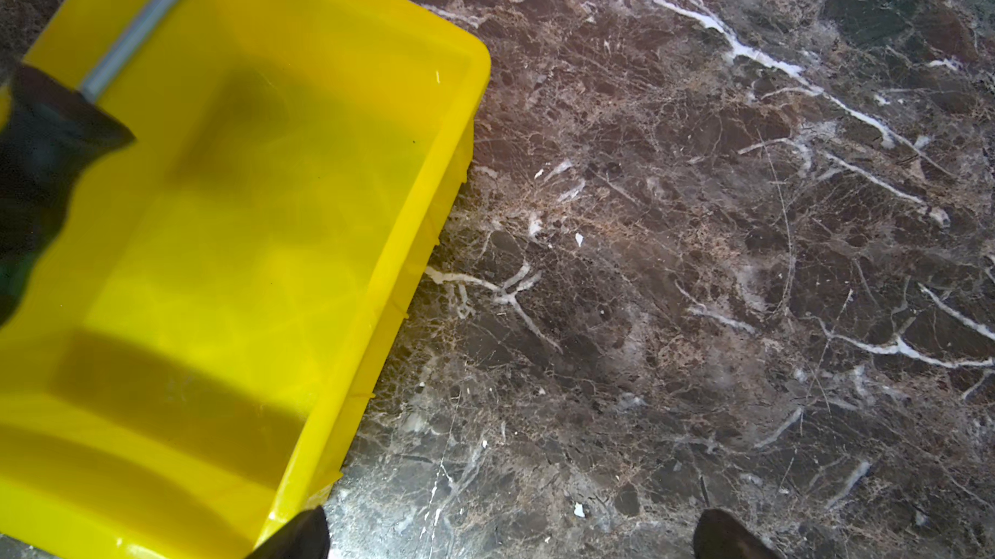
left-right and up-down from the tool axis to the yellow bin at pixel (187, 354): 17.7 cm left, 2.1 cm down
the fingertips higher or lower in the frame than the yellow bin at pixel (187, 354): lower
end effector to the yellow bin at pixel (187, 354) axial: 10.6 cm
